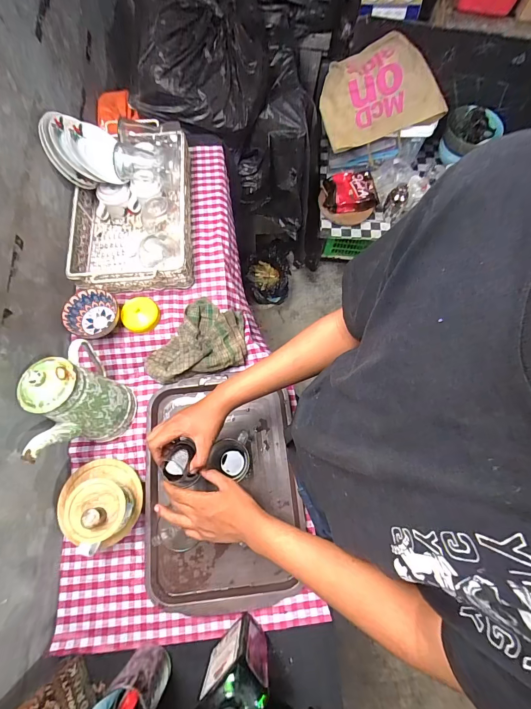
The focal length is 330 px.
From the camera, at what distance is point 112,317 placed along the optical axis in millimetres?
751

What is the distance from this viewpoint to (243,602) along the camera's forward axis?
0.602m

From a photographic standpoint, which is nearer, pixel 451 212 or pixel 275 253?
pixel 451 212

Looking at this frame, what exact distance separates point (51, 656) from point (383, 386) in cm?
72.7

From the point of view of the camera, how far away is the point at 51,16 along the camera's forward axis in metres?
0.770

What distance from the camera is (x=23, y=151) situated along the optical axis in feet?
2.160

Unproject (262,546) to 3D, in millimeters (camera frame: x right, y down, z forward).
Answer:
(-4, 266, 456)

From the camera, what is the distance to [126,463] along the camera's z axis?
0.673 m

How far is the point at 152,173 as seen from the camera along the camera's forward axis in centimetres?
80.7

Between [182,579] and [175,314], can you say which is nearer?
[182,579]

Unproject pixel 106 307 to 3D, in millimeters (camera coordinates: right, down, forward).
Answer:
(-360, -107, 745)

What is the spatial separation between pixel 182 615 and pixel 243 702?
0.217m

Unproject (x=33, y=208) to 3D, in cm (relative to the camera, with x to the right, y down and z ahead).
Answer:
(-46.2, -29.0, 65.6)

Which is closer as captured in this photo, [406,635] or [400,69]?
[406,635]

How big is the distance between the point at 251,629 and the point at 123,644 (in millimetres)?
231

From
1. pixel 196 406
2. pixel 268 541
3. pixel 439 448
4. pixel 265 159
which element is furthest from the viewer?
pixel 265 159

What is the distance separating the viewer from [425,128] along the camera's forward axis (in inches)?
46.75

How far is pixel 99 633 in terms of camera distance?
595mm

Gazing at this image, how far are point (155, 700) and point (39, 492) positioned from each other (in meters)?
0.384

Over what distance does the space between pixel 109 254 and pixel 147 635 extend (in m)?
0.808

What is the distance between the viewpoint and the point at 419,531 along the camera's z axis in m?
0.255

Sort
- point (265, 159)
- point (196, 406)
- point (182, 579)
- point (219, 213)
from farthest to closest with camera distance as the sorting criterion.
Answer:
point (265, 159) → point (219, 213) → point (182, 579) → point (196, 406)

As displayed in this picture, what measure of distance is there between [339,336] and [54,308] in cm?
58.9
